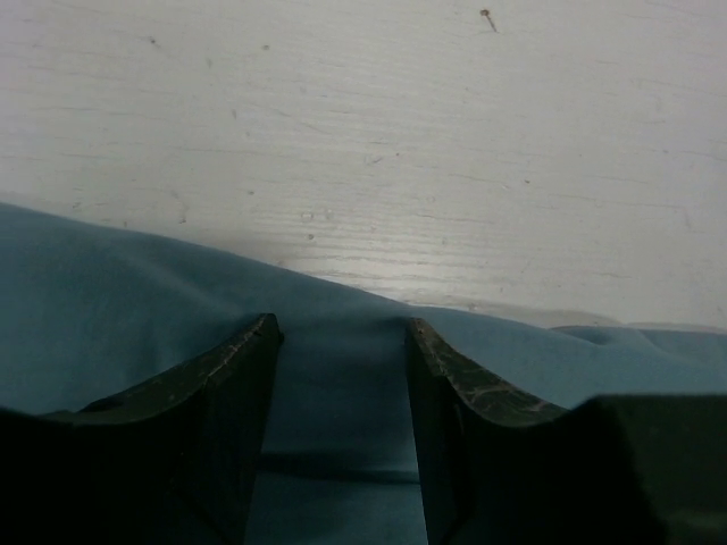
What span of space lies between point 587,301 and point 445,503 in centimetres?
13.1

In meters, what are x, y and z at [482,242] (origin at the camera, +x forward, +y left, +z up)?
(0.171, -0.049, 0.013)

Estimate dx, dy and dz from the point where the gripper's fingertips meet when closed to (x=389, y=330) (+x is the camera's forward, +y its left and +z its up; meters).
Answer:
(0.002, -0.017, -0.002)

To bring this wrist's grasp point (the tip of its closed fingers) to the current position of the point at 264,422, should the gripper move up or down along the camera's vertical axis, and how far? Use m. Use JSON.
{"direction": "down", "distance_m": 0.027}

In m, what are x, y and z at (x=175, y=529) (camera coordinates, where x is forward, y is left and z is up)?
(0.076, 0.031, -0.043)

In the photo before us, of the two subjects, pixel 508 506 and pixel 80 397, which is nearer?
pixel 508 506

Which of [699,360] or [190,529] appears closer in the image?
[190,529]

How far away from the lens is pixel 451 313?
0.161 metres

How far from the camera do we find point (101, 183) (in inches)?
5.59

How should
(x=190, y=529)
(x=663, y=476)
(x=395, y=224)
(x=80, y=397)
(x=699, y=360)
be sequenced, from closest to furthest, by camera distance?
(x=663, y=476) < (x=190, y=529) < (x=80, y=397) < (x=395, y=224) < (x=699, y=360)

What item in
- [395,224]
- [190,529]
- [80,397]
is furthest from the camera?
[395,224]

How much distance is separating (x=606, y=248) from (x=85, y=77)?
0.202 metres

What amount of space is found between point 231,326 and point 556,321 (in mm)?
125

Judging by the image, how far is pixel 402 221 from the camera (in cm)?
16.4

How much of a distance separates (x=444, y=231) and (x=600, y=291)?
7.3 cm

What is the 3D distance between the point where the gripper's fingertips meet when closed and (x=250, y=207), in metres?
0.051

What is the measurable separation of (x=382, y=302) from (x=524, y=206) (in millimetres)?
72

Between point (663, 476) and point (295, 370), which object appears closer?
point (663, 476)

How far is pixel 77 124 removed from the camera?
5.55 inches

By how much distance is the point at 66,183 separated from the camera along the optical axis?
5.50 inches

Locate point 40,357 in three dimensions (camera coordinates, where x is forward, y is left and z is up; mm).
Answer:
(129, 92, -24)

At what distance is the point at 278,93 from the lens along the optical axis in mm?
155

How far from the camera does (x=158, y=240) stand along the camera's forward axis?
0.140 m

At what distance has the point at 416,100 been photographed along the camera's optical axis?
0.547 ft

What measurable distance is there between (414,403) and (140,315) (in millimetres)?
85

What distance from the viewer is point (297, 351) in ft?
0.478

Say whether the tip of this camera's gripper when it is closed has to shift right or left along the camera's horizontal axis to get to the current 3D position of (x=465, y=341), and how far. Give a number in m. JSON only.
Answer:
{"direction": "right", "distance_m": 0.045}
